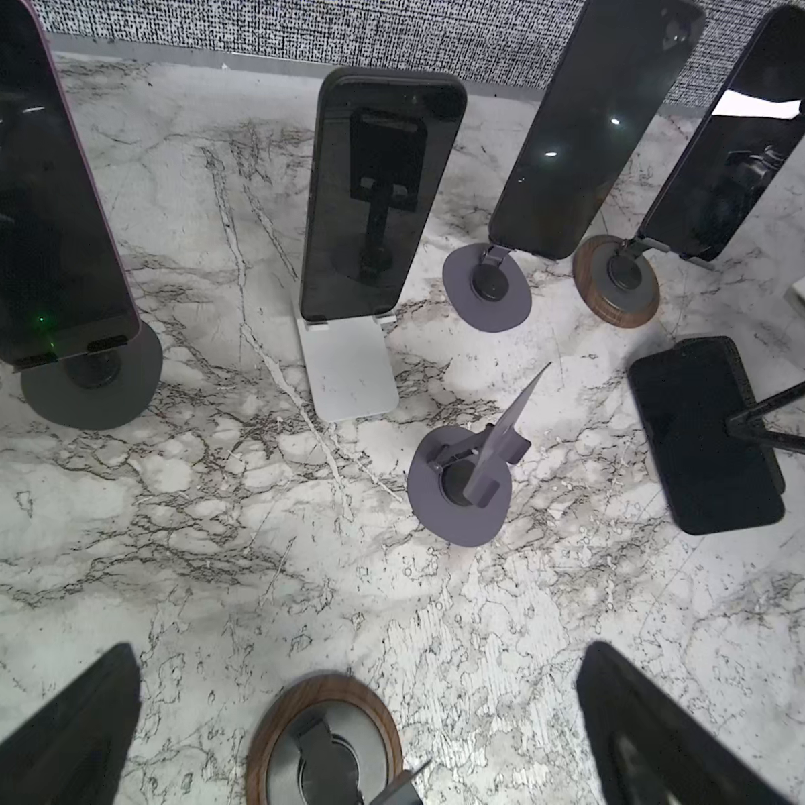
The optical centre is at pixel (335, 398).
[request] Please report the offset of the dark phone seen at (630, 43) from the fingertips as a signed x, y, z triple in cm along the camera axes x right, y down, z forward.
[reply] 15.8, -25.1, 16.6
